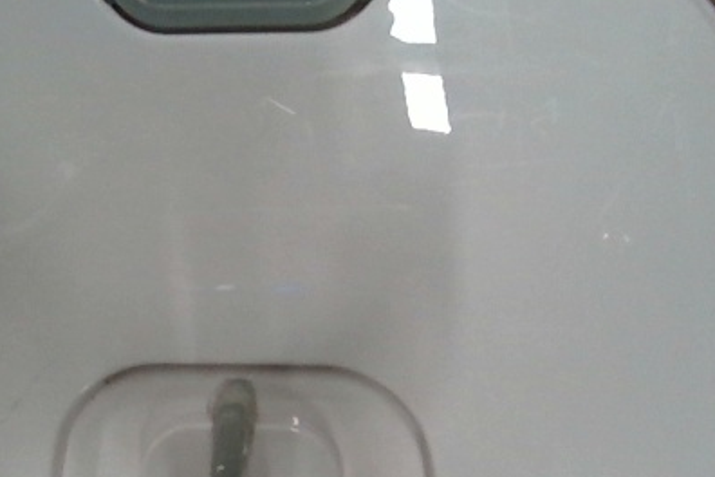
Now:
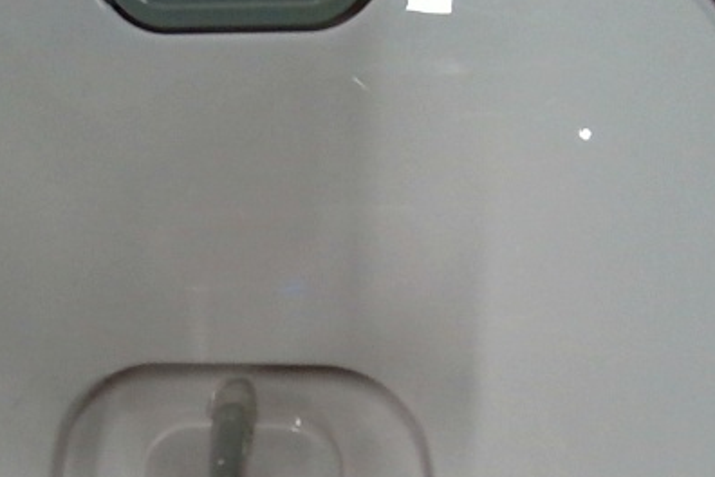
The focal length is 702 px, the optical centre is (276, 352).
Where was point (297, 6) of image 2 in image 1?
moved
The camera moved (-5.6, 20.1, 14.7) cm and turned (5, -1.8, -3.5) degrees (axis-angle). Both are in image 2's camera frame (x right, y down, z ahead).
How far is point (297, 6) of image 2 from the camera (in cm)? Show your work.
Same point in image 1: it moved, so can't triangulate
Estimated depth: about 15.3 cm
